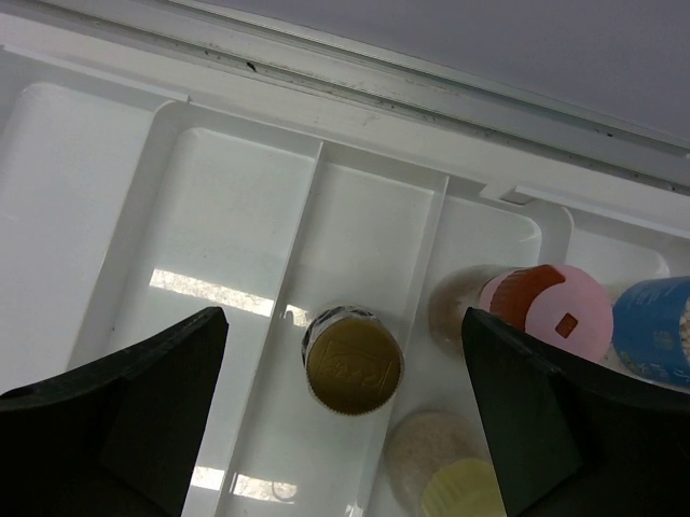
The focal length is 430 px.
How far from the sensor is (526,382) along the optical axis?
9.3 centimetres

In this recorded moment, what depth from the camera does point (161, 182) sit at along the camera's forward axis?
0.924ft

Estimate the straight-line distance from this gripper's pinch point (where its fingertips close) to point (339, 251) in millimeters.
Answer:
134

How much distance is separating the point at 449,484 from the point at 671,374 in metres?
0.13

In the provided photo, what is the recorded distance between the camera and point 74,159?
11.21 inches

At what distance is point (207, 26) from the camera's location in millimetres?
314

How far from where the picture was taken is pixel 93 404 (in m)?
0.07

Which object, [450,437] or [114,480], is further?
[450,437]

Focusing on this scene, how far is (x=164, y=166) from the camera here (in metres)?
0.28

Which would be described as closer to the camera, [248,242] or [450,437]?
[450,437]

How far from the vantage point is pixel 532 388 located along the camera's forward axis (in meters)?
0.09

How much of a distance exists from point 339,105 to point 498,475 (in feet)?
0.83

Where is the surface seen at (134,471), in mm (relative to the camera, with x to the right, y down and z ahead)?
(-43, 45, 88)

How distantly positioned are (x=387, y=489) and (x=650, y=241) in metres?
0.24

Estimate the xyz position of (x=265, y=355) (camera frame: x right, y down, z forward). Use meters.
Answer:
(-0.048, 0.063, 0.270)

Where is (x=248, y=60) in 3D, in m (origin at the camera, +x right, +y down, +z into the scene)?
(-0.070, -0.148, 0.318)

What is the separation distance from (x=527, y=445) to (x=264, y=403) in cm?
20.1

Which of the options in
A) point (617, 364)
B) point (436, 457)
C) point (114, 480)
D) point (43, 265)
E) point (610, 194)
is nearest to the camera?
point (114, 480)

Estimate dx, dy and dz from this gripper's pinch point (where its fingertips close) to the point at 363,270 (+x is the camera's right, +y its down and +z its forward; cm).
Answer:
(1.5, -1.2, 13.1)

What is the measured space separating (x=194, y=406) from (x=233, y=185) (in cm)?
18.9

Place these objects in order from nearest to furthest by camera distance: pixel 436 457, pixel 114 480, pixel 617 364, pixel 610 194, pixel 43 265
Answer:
pixel 114 480 < pixel 436 457 < pixel 617 364 < pixel 43 265 < pixel 610 194

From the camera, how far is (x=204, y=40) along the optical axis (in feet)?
1.03

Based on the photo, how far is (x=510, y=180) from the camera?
0.30 meters

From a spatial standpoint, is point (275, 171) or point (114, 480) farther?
point (275, 171)

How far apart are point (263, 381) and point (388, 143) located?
0.592 feet

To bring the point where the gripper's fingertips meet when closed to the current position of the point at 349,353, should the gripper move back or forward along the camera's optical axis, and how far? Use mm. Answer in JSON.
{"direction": "back", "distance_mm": 24}

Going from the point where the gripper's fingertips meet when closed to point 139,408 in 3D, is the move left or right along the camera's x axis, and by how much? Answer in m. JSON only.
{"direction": "left", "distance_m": 0.043}
